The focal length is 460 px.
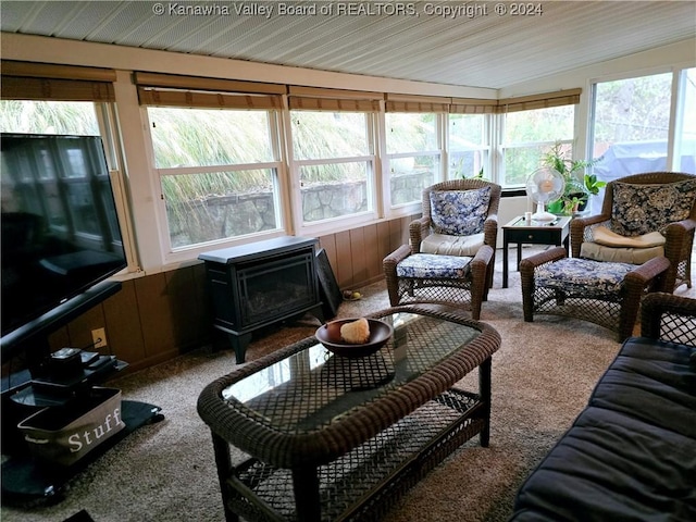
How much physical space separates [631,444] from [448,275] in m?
2.12

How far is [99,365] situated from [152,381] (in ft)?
2.28

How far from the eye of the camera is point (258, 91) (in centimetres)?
326

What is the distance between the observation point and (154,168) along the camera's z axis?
114 inches

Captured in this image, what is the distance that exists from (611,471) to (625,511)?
0.45 feet

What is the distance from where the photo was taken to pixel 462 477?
69.8 inches

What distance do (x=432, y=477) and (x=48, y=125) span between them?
2595mm

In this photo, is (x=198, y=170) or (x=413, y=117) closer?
(x=198, y=170)

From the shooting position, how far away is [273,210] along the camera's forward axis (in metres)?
3.67

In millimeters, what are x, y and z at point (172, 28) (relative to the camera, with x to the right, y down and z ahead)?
(-921, -1217, 2398)

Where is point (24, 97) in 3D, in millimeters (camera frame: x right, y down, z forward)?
(-1591, -805, 2250)

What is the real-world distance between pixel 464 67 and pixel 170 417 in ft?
12.7

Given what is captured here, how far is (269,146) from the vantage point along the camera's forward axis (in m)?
3.55

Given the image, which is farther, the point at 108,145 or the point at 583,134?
the point at 583,134

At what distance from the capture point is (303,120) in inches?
149

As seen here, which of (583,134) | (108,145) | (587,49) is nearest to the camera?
(108,145)

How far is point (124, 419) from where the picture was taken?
2238 mm

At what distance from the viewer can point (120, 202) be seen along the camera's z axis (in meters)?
2.75

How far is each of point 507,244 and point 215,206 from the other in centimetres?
240

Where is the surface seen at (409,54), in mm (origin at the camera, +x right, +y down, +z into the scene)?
(486, -1631, 3621)

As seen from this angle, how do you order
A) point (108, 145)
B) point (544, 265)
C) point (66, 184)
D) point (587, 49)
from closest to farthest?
point (66, 184), point (108, 145), point (544, 265), point (587, 49)

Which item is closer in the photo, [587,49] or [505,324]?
[505,324]

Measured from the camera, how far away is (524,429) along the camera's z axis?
2043mm
